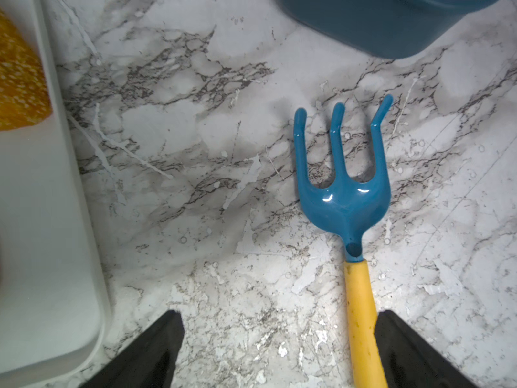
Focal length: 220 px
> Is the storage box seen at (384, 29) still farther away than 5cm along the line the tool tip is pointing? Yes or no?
Yes.
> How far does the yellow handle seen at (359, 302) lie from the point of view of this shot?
15.4cm, roughly.
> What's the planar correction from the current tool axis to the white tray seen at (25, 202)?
Jog 18.1cm left and 1.5cm up.
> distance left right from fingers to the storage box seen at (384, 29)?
It's 7.2cm right.
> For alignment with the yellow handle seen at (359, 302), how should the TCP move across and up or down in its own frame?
Go 5.9cm right and 4.4cm down.
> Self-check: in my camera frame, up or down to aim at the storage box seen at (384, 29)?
In the picture, up.
